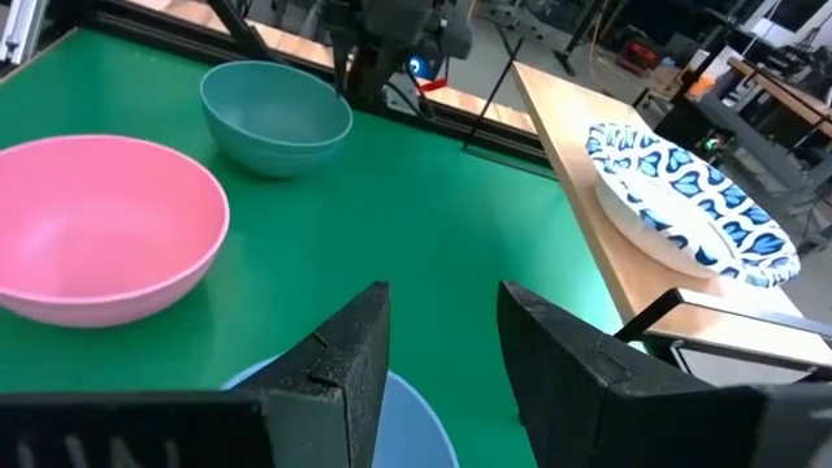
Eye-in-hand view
Q1. In this wrist-cam shot, is the patterned bowl @ (674, 206) right of the fingers?
A) No
B) Yes
A1. B) Yes

Q2. For the pink bowl @ (113, 207), what's the left/right correction for the gripper?
A) left 246 millimetres
B) right 246 millimetres
A2. A) left 246 millimetres

Q3. Determine if the end effector, advanced 410 millimetres along its pointing direction, would still be short of the pink bowl @ (113, 207).
A) Yes
B) No
A3. B) No

